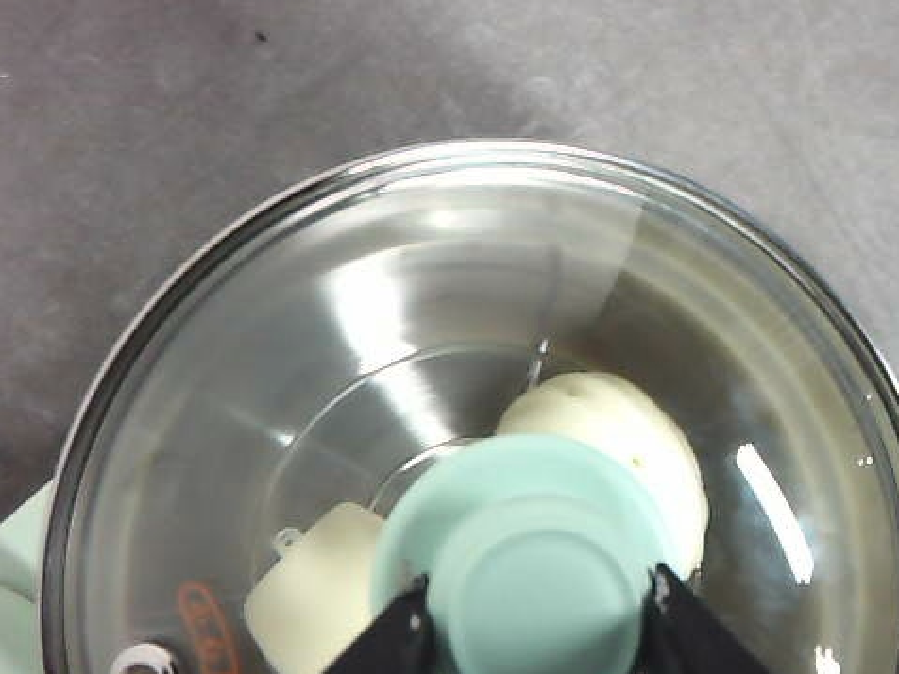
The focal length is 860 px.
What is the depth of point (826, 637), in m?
0.17
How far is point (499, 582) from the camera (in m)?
0.10
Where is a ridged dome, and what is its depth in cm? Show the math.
Location: (616, 429)
Endpoints: (535, 387), (708, 514)
Apparent size = sqrt((708 - 535)**2 + (514 - 387)**2) = 215 px
True size ~ 4.5 cm
Distance from the camera = focal length * true size / apparent size = 860 * 4.5 / 215 = 18.0 cm
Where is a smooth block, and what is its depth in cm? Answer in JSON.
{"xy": [312, 599], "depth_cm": 17.0}
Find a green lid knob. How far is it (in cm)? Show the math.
Location: (537, 554)
Endpoints: (440, 665), (637, 477)
Apparent size = sqrt((637 - 440)**2 + (665 - 477)**2) = 272 px
True size ~ 3.6 cm
Distance from the camera = focal length * true size / apparent size = 860 * 3.6 / 272 = 11.4 cm
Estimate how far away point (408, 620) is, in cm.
10.3
